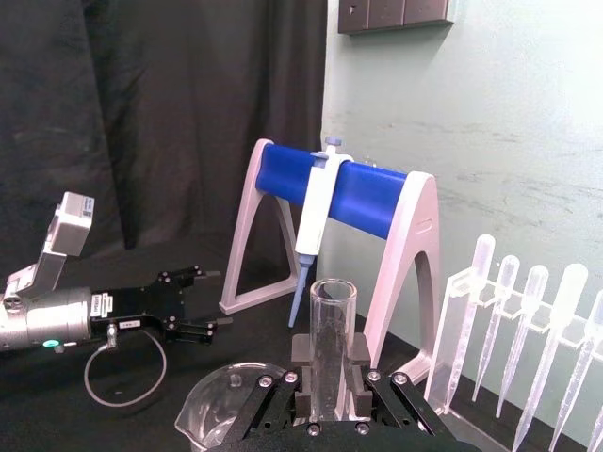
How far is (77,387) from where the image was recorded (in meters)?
0.451

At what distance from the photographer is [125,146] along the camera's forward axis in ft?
2.483

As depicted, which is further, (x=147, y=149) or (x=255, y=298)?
(x=147, y=149)

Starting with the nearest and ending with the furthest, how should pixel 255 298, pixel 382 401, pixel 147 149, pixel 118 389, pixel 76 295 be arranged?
pixel 382 401 < pixel 76 295 < pixel 118 389 < pixel 255 298 < pixel 147 149

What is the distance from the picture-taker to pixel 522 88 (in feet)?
2.056

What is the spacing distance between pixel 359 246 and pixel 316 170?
0.616 metres

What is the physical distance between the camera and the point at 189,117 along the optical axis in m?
0.814

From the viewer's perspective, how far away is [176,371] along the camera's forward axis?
48.4cm

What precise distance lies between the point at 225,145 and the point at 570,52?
2.208 feet

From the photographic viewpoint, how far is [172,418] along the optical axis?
1.362 ft

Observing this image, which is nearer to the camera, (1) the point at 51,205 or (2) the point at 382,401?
(2) the point at 382,401

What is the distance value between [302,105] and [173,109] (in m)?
0.305

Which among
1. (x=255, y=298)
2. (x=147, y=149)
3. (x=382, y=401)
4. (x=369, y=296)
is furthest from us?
(x=369, y=296)

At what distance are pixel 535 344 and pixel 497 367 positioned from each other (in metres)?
0.111

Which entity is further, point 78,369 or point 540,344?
point 540,344

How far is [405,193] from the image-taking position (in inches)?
14.25

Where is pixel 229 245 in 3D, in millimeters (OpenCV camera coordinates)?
(-168, 44, 875)

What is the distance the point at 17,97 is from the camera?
24.31 inches

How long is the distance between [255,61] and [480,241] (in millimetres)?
694

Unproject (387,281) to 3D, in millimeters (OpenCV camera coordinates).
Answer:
(87, 55, 372)

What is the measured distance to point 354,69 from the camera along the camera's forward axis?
0.871 meters

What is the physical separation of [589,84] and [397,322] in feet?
2.125

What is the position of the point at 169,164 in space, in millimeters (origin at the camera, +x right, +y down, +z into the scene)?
(-294, -140, 827)
